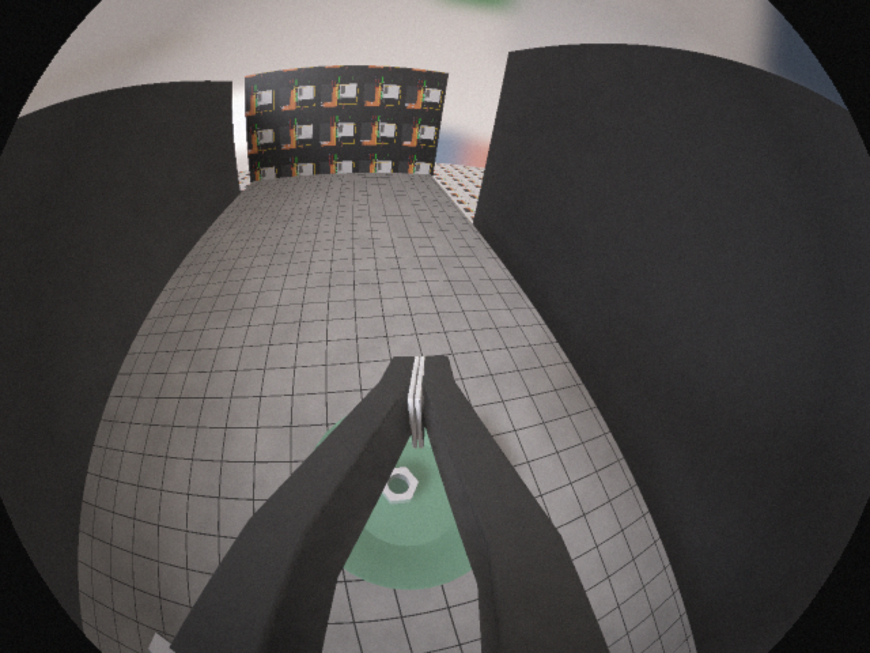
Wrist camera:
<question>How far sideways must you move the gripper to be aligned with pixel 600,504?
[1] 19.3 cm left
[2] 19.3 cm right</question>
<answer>[2]</answer>
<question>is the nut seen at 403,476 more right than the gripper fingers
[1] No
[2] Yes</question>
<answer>[1]</answer>
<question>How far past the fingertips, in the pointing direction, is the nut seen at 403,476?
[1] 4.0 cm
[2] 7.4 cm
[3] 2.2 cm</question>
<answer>[2]</answer>
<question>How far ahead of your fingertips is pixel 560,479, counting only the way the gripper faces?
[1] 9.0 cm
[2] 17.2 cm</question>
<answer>[1]</answer>
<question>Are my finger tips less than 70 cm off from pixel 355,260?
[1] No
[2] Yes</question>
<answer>[2]</answer>
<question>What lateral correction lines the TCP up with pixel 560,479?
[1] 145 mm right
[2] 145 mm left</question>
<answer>[1]</answer>
